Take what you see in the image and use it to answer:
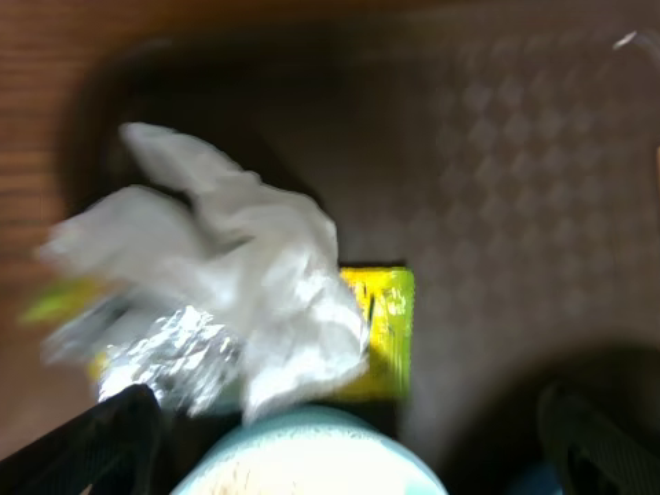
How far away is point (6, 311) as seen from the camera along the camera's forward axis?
0.180m

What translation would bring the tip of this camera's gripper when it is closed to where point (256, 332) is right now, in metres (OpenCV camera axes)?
(-0.026, -0.008, 0.045)

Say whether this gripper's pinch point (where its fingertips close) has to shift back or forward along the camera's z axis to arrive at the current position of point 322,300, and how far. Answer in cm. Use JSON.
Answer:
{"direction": "forward", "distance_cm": 4.9}

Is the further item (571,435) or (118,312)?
(118,312)

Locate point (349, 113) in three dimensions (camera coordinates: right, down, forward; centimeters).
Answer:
(0.9, -5.9, 19.5)

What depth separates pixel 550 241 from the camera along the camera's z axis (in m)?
0.213

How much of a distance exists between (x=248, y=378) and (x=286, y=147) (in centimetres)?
9.7

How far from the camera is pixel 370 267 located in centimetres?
20.0

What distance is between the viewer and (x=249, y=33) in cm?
18.7

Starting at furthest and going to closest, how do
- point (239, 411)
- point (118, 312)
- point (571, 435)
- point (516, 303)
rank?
1. point (516, 303)
2. point (239, 411)
3. point (118, 312)
4. point (571, 435)

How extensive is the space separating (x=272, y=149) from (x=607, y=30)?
174 millimetres

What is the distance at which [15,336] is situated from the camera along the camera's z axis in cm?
18.1

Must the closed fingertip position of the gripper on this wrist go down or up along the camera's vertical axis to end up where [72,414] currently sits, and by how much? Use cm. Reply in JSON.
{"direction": "down", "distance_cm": 3.5}

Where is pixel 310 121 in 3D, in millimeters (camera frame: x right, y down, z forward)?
(-8, -54, 193)

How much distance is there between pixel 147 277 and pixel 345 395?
0.106m

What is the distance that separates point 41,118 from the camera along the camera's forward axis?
17.9cm

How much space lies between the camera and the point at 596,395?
222 millimetres

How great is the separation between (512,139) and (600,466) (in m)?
0.166

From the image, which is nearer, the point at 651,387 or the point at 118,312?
the point at 118,312

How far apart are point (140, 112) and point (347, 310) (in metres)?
0.117

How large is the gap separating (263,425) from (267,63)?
0.143m

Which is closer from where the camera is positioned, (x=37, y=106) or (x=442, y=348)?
(x=37, y=106)

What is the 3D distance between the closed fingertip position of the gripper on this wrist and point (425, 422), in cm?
13.1

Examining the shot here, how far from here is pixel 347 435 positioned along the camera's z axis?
156 millimetres

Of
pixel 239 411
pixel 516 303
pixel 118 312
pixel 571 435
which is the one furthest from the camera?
pixel 516 303

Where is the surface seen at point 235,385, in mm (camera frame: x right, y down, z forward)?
(-35, 52, 169)

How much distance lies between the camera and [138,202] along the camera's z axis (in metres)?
0.150
